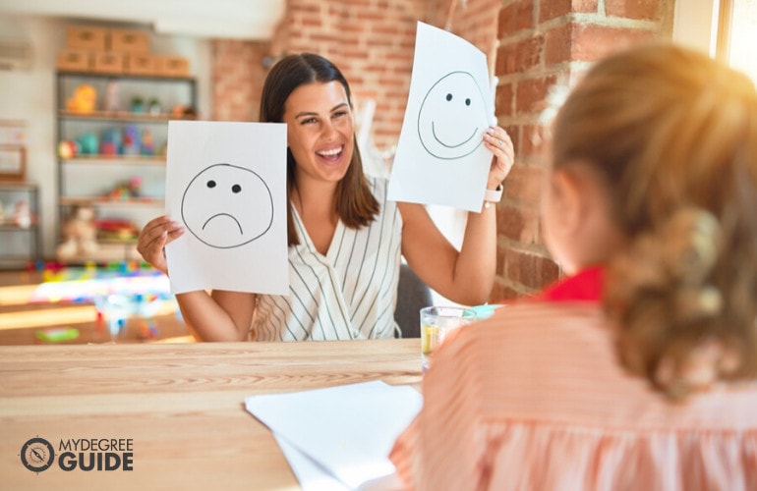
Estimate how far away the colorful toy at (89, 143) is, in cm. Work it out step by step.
Edge pixels: (87, 131), (87, 155)
Actual size ≈ 22.5 cm
Apparent size = 155 - 131 = 24 px
Focal length ≈ 630 px
Depth = focal length * actual size / apparent size = 630 * 22.5 / 24 = 590.6 cm
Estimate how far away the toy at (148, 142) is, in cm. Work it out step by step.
Edge pixels: (147, 129), (147, 155)
Actual size ≈ 26.4 cm
Apparent size = 155 - 129 = 26 px
Depth = focal length * actual size / apparent size = 630 * 26.4 / 26 = 639.7 cm
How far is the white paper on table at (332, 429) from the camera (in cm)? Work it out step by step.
Edge pixels: (250, 413), (420, 392)
Actual size ≈ 21.4 cm
Apparent size = sqrt((420 - 250)^2 + (413 - 392)^2) = 171 px
Depth = focal length * actual size / apparent size = 630 * 21.4 / 171 = 78.8 cm
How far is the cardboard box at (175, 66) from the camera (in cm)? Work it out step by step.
Edge pixels: (157, 66), (189, 66)
Actual size ≈ 30.7 cm
Apparent size = 189 - 157 = 32 px
Depth = focal length * actual size / apparent size = 630 * 30.7 / 32 = 604.4 cm
